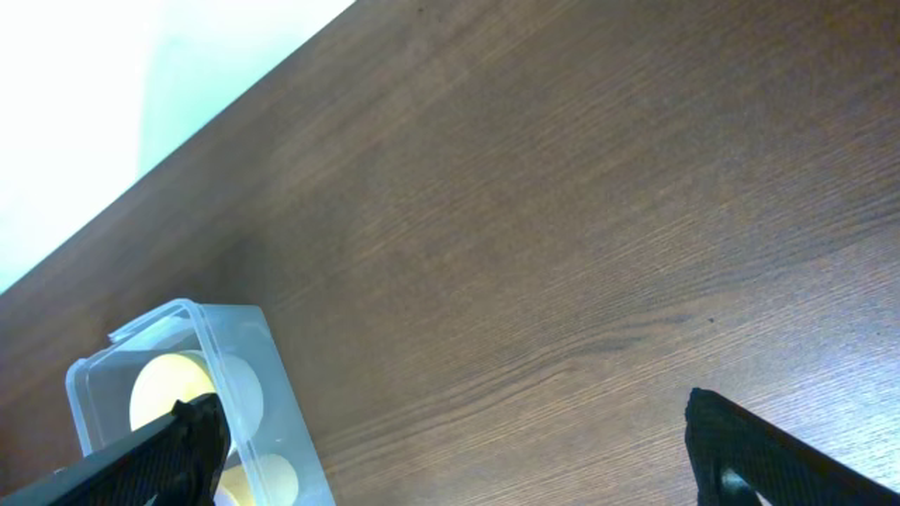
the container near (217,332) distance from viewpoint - 41.1 centimetres.
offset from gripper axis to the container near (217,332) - 20.9 centimetres left and 16.7 centimetres down.
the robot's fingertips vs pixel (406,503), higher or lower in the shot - Higher.
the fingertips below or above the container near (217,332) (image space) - Below.
